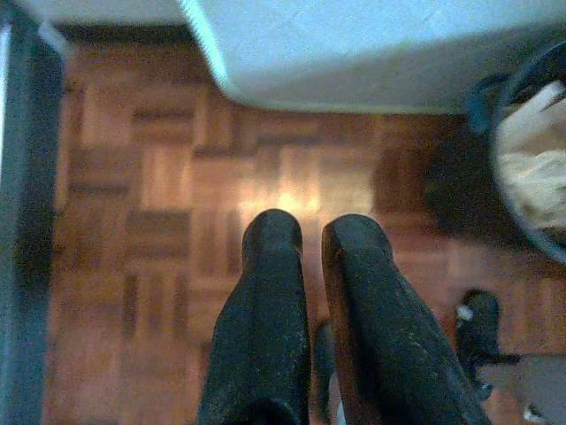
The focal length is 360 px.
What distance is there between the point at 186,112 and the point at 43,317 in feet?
1.418

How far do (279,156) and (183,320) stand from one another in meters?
0.335

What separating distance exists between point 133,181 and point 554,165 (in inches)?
25.64

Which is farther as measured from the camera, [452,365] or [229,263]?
[229,263]

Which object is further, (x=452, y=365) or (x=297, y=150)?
(x=297, y=150)

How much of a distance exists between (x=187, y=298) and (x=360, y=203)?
34.6 cm

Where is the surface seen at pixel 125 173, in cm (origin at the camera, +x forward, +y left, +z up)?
(65.9, 29.2, 7.1)

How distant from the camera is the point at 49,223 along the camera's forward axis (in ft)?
2.042

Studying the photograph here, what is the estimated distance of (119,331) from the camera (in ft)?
2.086

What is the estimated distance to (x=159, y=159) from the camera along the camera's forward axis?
642mm

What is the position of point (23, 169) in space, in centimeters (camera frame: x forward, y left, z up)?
(58.1, 42.3, 7.0)

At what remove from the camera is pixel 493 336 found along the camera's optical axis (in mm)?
587

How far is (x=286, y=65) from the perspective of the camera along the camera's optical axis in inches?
19.13

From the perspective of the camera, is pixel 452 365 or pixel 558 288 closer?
pixel 452 365

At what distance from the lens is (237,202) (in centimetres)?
63.6

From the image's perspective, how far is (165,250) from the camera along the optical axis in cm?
64.0

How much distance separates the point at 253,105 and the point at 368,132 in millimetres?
208

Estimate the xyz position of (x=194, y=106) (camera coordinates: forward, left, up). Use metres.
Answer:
(0.643, 0.161, 0.190)

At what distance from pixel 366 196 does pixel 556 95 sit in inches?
11.52

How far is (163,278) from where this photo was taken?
637mm

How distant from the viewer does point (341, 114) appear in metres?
0.634
